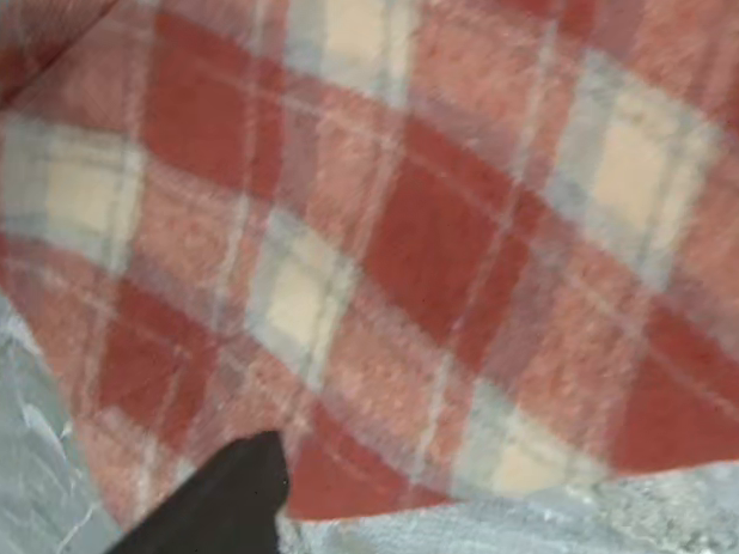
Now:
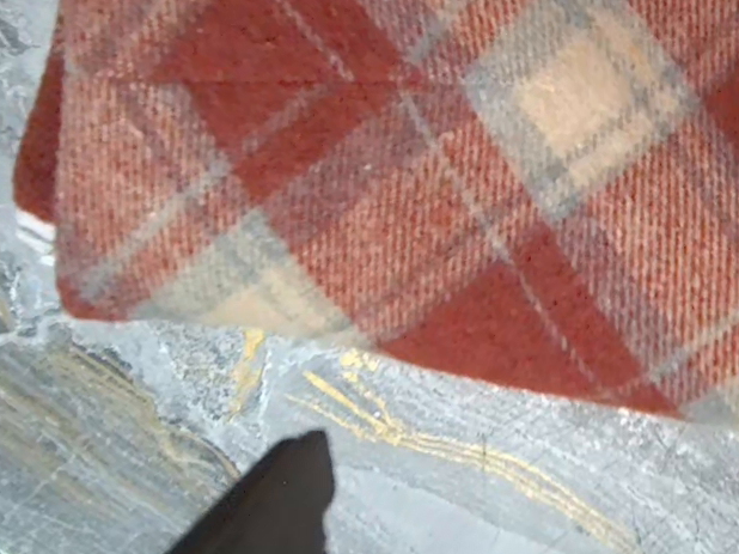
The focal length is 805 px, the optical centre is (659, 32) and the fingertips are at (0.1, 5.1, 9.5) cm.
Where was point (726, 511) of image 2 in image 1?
out of view
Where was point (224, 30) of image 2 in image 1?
[119, 362]
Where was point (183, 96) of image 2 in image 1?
[117, 409]
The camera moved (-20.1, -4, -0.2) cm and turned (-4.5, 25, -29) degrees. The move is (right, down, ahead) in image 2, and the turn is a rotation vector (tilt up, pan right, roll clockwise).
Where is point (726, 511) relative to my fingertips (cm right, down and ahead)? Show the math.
Same point in image 1: out of view, so can't triangulate
Estimated depth ≈ 21.6 cm
Right of the camera ≈ 1.8 cm
Down from the camera ≈ 12.0 cm
From the fingertips = (right, down, depth) − fingertips = (1.8, 12.0, 21.6) − (0.1, 5.1, 9.5) = (1.7, 6.9, 12.1) cm
Between the fingers? no
